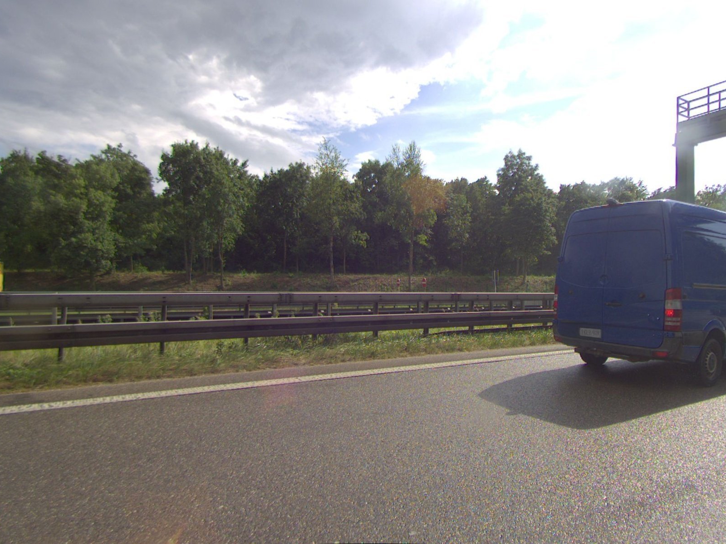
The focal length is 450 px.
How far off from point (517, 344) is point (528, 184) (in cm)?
5806

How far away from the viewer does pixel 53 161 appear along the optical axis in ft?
160

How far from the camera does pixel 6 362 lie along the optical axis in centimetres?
618

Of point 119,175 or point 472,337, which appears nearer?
point 472,337

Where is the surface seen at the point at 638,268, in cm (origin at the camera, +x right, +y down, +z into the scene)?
(369, -5, 589)

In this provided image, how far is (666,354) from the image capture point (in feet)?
19.5

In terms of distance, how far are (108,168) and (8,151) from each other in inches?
520

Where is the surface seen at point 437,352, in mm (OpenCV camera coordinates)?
(1461, 1510, 8733)

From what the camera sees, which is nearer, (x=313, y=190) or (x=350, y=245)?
(x=313, y=190)

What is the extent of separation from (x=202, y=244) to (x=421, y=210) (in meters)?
25.3

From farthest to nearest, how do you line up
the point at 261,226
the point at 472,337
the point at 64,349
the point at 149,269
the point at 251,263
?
the point at 251,263
the point at 261,226
the point at 149,269
the point at 472,337
the point at 64,349

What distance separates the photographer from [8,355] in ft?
22.5

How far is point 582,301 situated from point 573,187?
3126 inches

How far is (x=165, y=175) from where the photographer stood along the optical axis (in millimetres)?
52117

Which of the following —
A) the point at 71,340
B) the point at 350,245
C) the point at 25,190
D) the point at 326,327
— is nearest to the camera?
the point at 71,340

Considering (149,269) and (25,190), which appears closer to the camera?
(25,190)

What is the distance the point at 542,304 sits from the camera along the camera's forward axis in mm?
7079

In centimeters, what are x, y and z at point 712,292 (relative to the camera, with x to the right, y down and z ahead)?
(521, 30, 651)

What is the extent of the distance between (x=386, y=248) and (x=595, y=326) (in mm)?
64896

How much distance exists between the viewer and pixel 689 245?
20.6ft

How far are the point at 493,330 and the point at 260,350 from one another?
555cm

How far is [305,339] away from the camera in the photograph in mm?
8055

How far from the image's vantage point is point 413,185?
2003 inches
